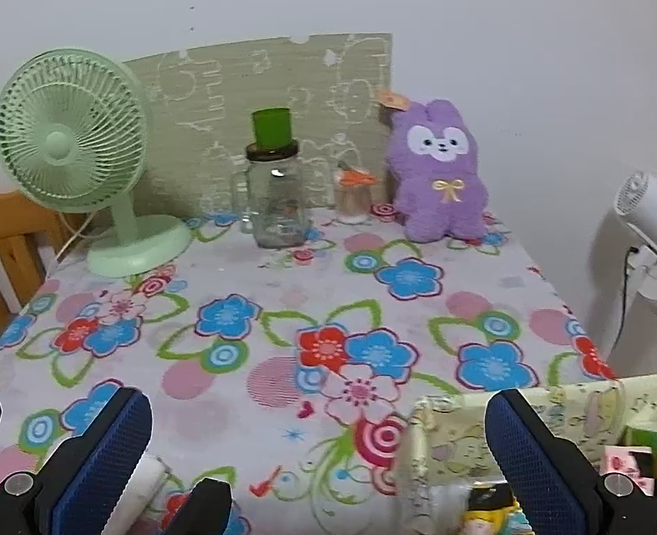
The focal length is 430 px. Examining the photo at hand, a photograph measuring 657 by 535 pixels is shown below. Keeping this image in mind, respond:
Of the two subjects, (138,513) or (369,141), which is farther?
(369,141)

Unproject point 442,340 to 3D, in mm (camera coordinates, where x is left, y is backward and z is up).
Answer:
(-116, -420, -73)

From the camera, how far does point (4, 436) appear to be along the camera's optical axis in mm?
311

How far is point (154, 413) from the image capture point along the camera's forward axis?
352 millimetres

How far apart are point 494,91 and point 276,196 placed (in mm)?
405

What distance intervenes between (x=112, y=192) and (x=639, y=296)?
0.889 m

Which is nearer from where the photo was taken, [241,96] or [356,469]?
[356,469]

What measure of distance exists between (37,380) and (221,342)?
0.220m

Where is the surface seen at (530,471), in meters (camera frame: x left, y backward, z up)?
(-0.047, -0.083, -0.047)

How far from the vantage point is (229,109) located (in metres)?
0.641

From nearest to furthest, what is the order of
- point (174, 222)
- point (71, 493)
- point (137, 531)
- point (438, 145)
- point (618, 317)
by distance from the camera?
1. point (71, 493)
2. point (137, 531)
3. point (438, 145)
4. point (174, 222)
5. point (618, 317)

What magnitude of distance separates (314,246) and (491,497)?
441mm

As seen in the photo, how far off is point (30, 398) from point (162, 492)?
0.205 meters

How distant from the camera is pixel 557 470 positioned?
0.074 meters

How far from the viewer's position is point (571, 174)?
71.2cm

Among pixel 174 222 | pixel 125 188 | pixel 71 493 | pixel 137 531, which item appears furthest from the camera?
pixel 174 222

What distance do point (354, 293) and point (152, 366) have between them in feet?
0.790

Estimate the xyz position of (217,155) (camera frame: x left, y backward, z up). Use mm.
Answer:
(183, -679, 186)

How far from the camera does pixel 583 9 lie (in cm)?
55.1

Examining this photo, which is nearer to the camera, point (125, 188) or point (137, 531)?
point (137, 531)

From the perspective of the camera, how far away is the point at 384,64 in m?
0.616

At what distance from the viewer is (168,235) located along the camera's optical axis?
620mm

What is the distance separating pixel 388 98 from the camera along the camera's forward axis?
626mm
